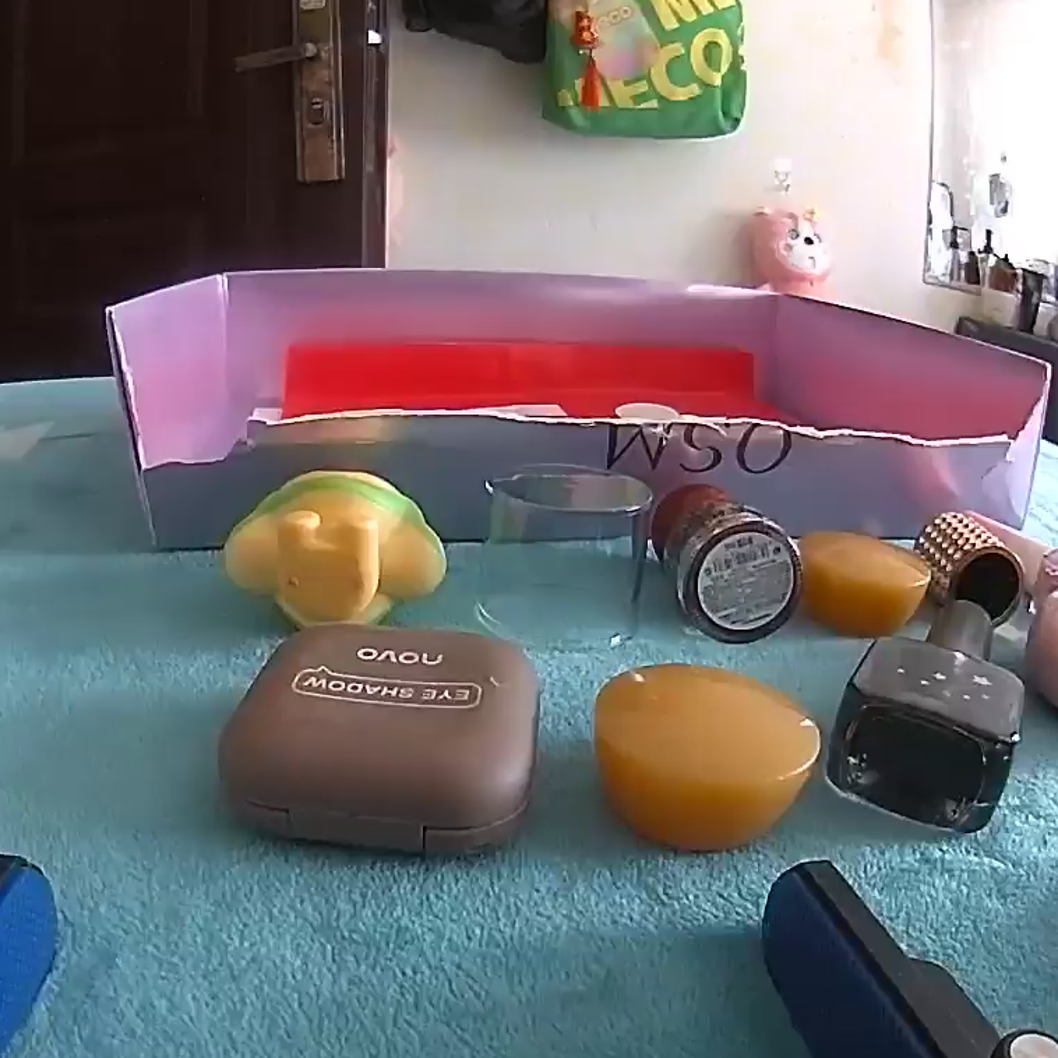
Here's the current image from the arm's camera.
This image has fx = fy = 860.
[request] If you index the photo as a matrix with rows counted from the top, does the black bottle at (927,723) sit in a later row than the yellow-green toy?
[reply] Yes
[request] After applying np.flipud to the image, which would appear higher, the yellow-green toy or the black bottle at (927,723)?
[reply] The black bottle
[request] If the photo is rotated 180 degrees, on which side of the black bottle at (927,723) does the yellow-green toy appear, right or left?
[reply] Right
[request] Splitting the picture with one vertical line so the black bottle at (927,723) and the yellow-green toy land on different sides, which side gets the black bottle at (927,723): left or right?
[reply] Right
